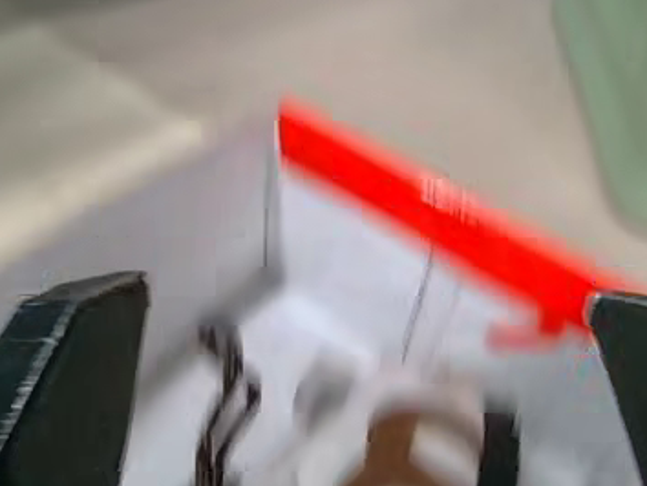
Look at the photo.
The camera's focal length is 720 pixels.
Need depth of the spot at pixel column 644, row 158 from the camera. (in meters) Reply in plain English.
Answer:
Along the camera's viewing axis, the spot at pixel column 644, row 158 is 0.316 m out.
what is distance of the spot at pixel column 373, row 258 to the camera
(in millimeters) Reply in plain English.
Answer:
Looking through the camera, the spot at pixel column 373, row 258 is about 261 mm away.
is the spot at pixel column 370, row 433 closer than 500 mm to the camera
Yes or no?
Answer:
yes
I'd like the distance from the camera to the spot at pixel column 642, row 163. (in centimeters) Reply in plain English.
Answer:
The spot at pixel column 642, row 163 is at a depth of 31.8 cm.
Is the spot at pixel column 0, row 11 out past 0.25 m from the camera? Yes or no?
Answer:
yes
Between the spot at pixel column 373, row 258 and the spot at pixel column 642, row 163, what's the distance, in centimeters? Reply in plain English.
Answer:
The Euclidean distance from the spot at pixel column 373, row 258 to the spot at pixel column 642, row 163 measures 14.1 cm.
